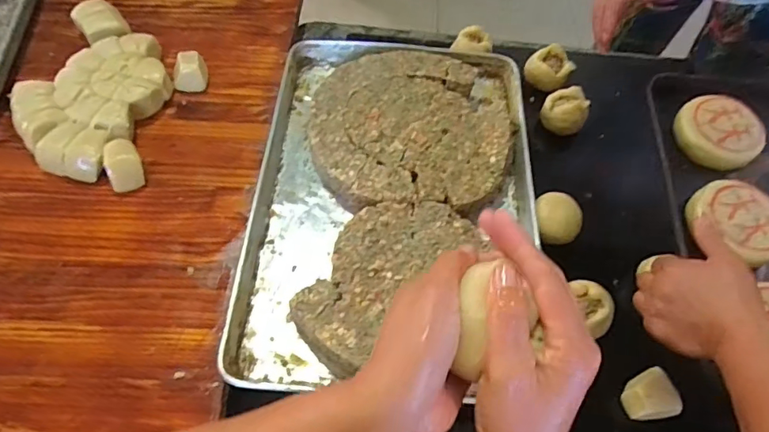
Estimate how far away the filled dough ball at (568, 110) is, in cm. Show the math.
Opposite edges: (540, 110), (589, 110)
Real size ≈ 8.4 cm
Size in the image = 589 - 540 = 49 px
Focal length ≈ 510 px
Depth = focal length × real size / size in the image = 510 × 8.4 / 49 = 87.4 cm
